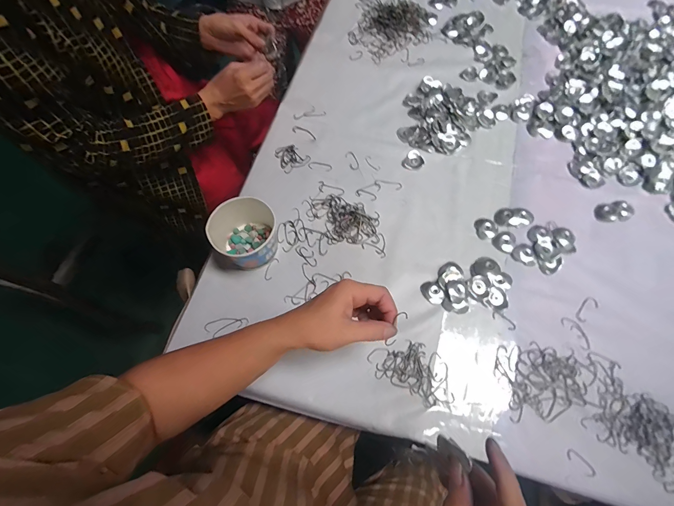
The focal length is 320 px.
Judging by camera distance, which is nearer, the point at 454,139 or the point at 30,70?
the point at 30,70

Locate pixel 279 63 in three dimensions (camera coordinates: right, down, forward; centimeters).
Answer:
(-18.8, -62.0, 106.5)

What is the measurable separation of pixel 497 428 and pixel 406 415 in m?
0.12

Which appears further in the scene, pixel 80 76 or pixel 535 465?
pixel 80 76

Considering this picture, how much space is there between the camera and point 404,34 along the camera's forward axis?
715mm

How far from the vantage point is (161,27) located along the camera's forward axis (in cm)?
58.9

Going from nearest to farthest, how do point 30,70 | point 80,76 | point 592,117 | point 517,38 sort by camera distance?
1. point 30,70
2. point 80,76
3. point 592,117
4. point 517,38

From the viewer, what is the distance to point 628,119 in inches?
22.82

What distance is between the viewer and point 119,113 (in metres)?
0.53

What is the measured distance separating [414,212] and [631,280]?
1.096ft

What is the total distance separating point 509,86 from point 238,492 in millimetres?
776

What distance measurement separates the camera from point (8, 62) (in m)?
0.37

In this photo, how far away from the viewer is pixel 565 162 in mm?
575

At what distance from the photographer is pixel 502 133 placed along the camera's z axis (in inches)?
23.69

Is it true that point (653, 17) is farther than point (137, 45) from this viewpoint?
Yes

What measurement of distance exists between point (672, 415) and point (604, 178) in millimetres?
360

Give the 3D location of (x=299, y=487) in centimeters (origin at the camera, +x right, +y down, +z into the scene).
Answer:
(-4.6, 28.9, 40.1)

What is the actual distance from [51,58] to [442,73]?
2.113 ft

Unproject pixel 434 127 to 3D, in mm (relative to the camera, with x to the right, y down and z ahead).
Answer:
(179, -228, 593)

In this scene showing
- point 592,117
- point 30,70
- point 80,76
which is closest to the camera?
point 30,70

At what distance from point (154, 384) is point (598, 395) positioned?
1.753 ft

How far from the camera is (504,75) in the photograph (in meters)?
0.65

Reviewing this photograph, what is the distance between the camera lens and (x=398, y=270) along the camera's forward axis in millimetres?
503
